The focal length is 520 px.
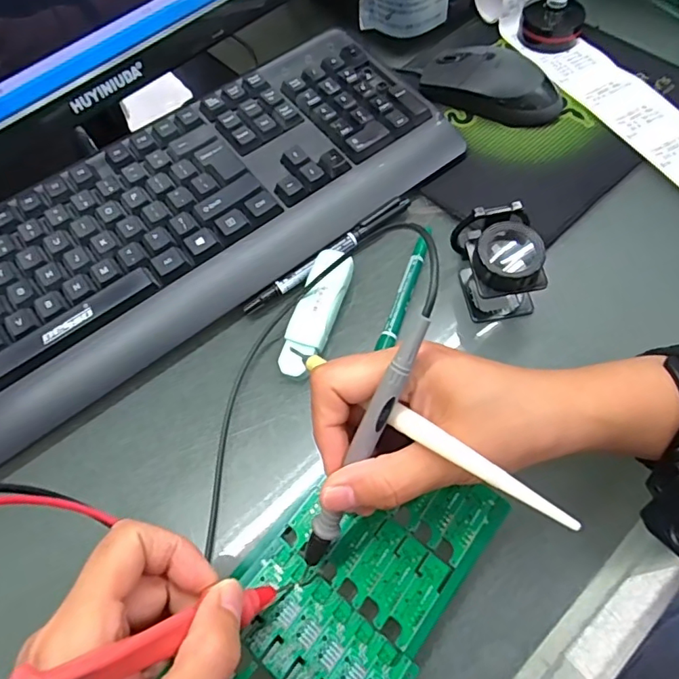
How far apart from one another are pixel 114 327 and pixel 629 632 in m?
0.33

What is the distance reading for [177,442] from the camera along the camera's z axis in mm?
316

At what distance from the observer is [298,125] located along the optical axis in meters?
0.38

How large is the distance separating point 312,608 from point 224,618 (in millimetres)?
64

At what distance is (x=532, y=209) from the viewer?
0.37 meters

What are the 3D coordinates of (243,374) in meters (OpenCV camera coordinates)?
(-0.060, 0.021, 0.330)

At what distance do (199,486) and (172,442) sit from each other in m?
0.03

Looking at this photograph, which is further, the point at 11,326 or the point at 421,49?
the point at 421,49

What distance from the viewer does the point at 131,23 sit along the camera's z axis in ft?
1.15

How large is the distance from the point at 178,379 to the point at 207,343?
0.03 meters

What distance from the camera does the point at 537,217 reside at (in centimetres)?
36.9

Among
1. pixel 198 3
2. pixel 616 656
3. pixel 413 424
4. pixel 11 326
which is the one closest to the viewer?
pixel 413 424

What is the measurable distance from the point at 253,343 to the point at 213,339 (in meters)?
0.03

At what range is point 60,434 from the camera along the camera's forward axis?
0.32 meters

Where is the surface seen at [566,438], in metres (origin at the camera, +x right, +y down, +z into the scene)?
(0.099, 0.043, 0.229)

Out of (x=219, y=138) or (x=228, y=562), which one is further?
(x=219, y=138)

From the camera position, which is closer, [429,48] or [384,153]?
[384,153]

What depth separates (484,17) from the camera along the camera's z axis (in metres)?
0.47

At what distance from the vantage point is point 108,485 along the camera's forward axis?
1.004 ft

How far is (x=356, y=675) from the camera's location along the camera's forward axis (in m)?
0.24

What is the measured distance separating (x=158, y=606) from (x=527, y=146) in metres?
0.38

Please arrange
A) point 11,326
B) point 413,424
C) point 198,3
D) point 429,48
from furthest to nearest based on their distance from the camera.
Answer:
point 429,48, point 198,3, point 11,326, point 413,424

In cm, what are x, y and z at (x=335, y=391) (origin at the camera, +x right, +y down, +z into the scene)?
(-0.1, 2.2, 22.5)
